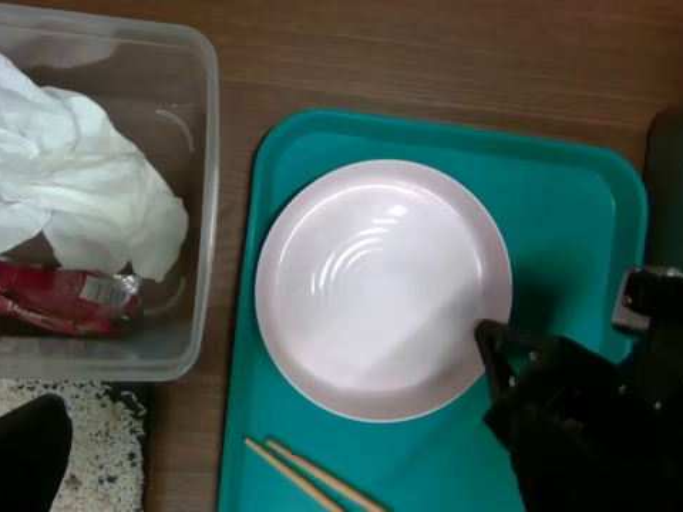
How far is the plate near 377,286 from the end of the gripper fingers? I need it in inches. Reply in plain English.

The gap between the jaw tips and the plate near 377,286 is about 10.1 in.

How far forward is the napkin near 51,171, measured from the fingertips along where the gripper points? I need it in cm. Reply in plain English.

For the fingertips to be even with the napkin near 51,171, the arm must advance 21.5 cm.

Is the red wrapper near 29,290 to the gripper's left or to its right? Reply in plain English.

From the hand's current position, the red wrapper near 29,290 is to the left.

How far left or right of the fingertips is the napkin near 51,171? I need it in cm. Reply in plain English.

The side-to-side move that centers the gripper on the napkin near 51,171 is 15.3 cm left.

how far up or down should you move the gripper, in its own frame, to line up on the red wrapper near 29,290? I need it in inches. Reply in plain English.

The up/down move of the end effector in its own frame that lines it up with the red wrapper near 29,290 is 3.2 in down.

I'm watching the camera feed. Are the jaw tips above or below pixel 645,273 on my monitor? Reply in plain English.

The jaw tips appear below pixel 645,273 in the photo.

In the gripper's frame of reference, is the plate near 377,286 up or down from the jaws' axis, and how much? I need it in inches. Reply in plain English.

For the arm to point straight at the plate near 377,286, its up/down shift in the tool frame is 3.9 in down.

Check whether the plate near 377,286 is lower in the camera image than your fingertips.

No.

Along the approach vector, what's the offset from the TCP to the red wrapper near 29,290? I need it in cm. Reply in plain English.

Projected onto the approach axis, the distance from the fingertips to the red wrapper near 29,290 comes to 19.3 cm.

